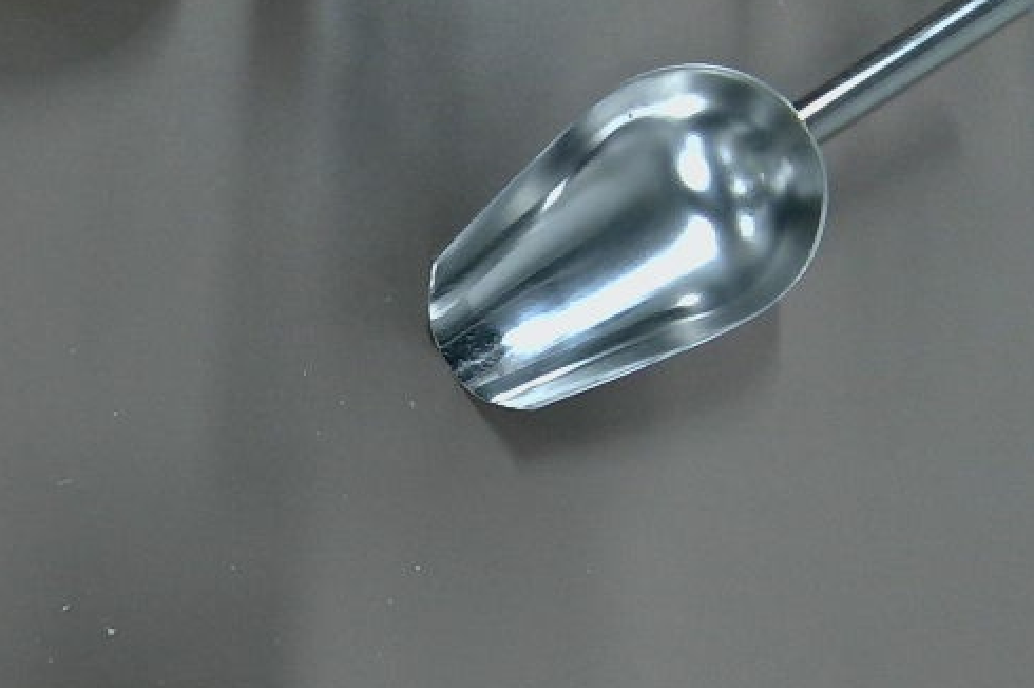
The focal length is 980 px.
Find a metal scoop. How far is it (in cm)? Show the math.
Pixel: (667, 218)
Opposite edges: (665, 68), (805, 264)
Size in the image = √((805 − 665)² + (264 − 68)²) = 241 px
True size ≈ 8.8 cm
Distance = focal length × true size / size in the image = 980 × 8.8 / 241 = 35.8 cm
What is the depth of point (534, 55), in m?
0.39
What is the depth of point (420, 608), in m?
0.37
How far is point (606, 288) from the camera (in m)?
0.36
